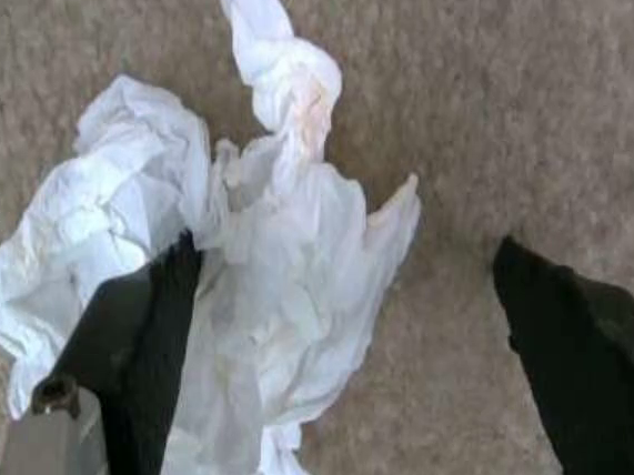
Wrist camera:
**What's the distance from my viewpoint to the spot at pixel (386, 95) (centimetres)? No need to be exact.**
Approximately 11 cm.

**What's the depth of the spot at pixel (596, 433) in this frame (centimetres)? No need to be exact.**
Somewhere near 9 cm.

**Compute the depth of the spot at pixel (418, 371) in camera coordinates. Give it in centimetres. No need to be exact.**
Maybe 14 cm.

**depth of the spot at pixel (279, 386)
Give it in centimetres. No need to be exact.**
Somewhere near 12 cm.

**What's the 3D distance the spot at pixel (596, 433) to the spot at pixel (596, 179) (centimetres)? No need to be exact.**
Roughly 4 cm in a straight line.

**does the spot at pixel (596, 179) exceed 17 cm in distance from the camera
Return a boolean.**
False

